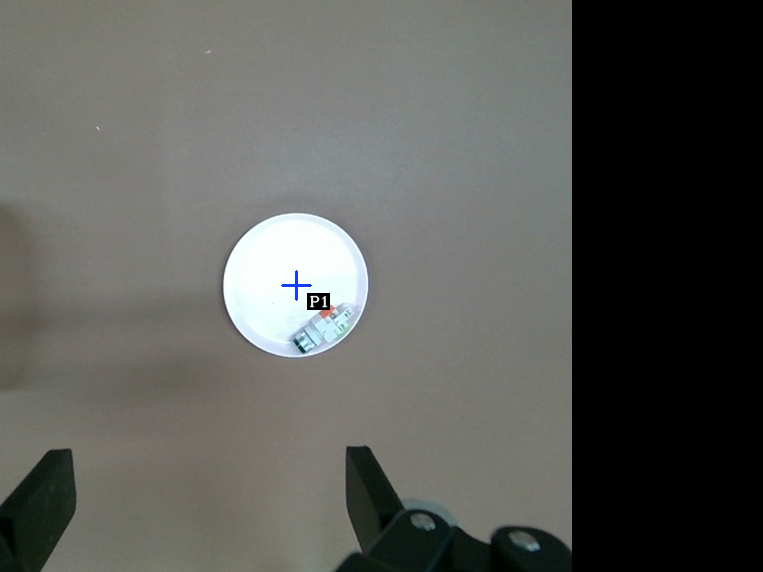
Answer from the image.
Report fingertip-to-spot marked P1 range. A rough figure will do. The fingertips are 45 centimeters from the spot marked P1.
